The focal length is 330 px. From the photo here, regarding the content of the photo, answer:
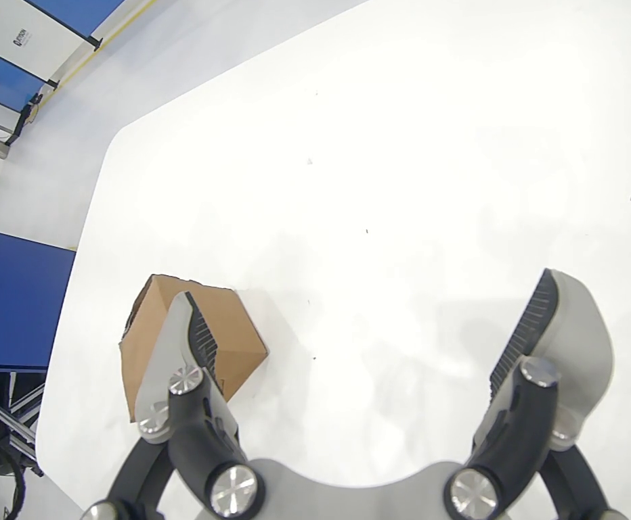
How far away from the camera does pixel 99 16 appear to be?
344.6 cm

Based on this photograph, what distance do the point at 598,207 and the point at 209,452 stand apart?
22.6cm

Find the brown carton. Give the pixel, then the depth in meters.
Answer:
(238, 331), 0.287 meters

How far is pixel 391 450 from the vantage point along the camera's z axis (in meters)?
0.203

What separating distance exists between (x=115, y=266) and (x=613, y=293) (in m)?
0.574

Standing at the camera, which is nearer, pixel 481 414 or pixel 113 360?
pixel 481 414

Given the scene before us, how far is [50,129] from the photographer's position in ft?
12.969

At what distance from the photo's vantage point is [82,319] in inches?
20.82

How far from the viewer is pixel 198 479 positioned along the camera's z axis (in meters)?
0.067

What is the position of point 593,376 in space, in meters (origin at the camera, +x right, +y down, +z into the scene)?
(0.069, 0.029, 0.072)

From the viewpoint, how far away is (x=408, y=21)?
30.2 cm

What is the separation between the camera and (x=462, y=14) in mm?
268

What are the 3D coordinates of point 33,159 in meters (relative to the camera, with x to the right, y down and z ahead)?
(-3.313, -1.181, 4.033)

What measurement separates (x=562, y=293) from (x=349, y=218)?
0.204 metres

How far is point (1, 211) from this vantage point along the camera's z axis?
437.4 centimetres

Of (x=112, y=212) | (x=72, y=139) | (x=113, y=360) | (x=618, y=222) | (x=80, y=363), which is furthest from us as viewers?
(x=72, y=139)

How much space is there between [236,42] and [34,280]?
5.178ft

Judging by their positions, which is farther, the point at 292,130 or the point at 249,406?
the point at 292,130
